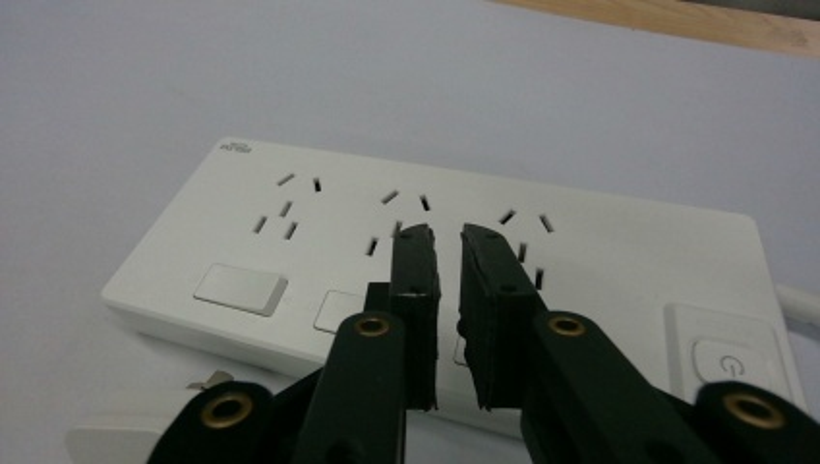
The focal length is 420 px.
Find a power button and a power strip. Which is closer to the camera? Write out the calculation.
Power button: at (728, 362), depth ≈ 11.3 cm
Power strip: at (248, 269), depth ≈ 14.3 cm
Depths: 11.3 < 14.3
Answer: power button
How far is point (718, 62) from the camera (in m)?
0.238
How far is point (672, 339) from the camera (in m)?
0.119
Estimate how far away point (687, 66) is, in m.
0.239
